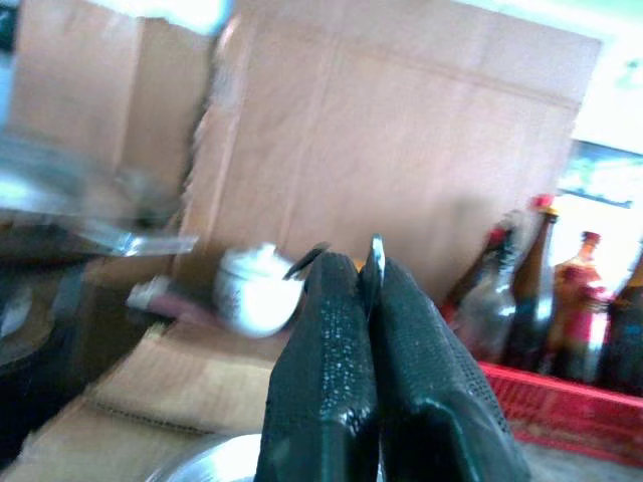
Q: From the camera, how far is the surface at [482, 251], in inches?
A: 20.8in
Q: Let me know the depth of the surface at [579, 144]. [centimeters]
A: 62.2cm
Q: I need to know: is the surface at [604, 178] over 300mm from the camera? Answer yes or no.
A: Yes
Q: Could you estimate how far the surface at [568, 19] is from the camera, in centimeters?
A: 59.5cm
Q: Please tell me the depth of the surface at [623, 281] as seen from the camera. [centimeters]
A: 49.3cm
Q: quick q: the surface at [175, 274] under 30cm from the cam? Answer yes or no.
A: No
